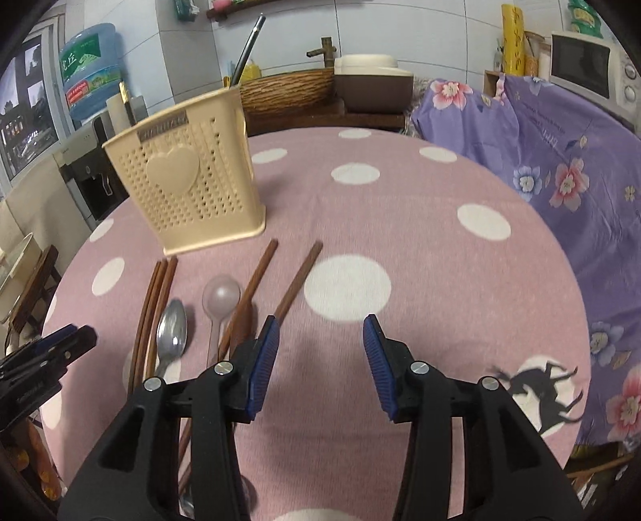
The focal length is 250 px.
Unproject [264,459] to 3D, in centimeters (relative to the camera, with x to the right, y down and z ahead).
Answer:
(-3.4, 12.2, 11.0)

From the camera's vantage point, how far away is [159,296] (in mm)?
208

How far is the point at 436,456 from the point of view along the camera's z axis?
4.1 cm

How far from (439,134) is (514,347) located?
629 millimetres

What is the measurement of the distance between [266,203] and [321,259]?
0.422 ft

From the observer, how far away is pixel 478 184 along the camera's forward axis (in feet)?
0.978

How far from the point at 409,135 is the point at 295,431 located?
0.743m

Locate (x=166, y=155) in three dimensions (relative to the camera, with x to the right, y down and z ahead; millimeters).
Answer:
(-138, -92, 174)

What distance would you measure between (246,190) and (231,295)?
0.333 ft

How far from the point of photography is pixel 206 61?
75.8 cm

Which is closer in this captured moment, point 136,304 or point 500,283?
point 500,283

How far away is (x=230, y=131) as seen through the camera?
17.8cm

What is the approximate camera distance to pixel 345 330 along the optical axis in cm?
17.2

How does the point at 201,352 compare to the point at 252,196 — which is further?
the point at 252,196

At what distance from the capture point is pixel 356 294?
0.194 metres

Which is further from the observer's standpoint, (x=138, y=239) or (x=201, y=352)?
(x=138, y=239)

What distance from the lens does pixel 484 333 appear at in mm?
151

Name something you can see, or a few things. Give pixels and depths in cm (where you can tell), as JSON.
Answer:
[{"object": "pale plastic spoon", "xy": [221, 296], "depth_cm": 19.0}, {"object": "metal spoon", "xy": [172, 332], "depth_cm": 16.3}, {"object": "purple flowered cloth", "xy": [561, 160]}, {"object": "basin", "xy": [289, 88], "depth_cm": 61.6}, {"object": "cream perforated utensil holder", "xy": [188, 180], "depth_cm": 19.8}, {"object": "microwave", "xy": [589, 67]}]
